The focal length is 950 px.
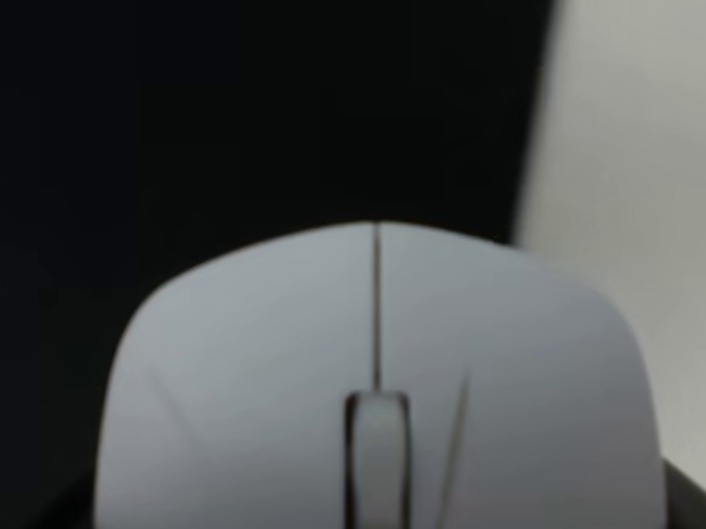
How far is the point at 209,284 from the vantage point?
9.9 centimetres

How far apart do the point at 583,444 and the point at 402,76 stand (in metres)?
0.091

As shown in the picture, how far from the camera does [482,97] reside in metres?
0.171

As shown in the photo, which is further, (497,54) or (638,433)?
(497,54)

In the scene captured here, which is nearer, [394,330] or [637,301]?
[394,330]

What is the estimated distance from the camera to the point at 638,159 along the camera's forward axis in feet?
0.572

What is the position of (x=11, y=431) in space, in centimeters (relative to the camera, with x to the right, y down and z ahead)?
(-6.8, 3.3, 18.9)

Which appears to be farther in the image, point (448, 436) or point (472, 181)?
point (472, 181)

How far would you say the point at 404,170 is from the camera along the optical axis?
0.175 metres

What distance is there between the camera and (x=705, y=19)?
0.553ft

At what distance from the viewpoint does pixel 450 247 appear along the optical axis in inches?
3.90

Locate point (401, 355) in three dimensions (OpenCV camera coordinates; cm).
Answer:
(0.5, 0.9, 9.7)

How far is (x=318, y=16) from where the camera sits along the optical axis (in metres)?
0.169

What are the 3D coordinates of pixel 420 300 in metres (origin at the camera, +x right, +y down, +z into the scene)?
(0.007, 0.004, 0.098)

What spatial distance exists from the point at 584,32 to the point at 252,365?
10.2cm

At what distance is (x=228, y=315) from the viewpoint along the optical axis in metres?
0.098

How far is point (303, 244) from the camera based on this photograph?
0.325 feet

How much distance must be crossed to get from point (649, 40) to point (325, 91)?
0.189ft

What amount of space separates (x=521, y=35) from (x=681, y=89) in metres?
0.030

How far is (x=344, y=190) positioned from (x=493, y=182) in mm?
27

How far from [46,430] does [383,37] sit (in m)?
0.100
